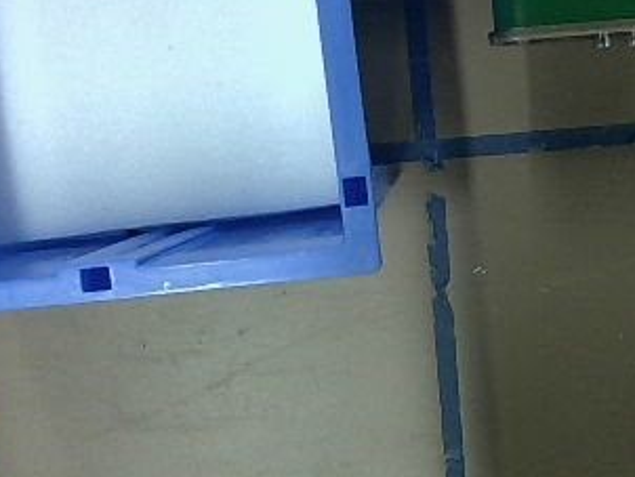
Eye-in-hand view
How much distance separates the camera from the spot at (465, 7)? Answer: 454 millimetres.
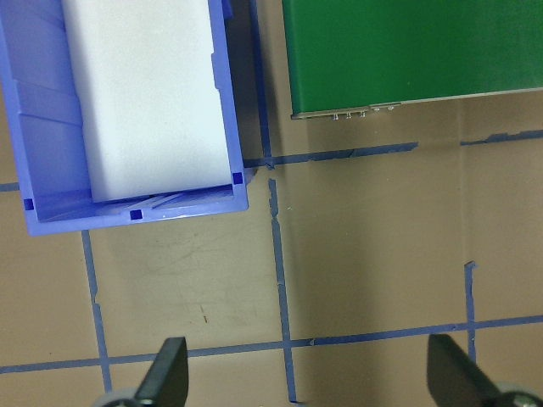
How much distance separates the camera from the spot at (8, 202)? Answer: 486 millimetres.
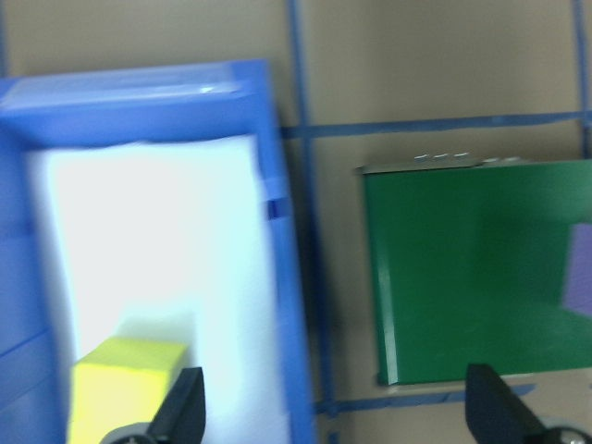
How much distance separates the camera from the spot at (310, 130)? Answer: 333 millimetres.
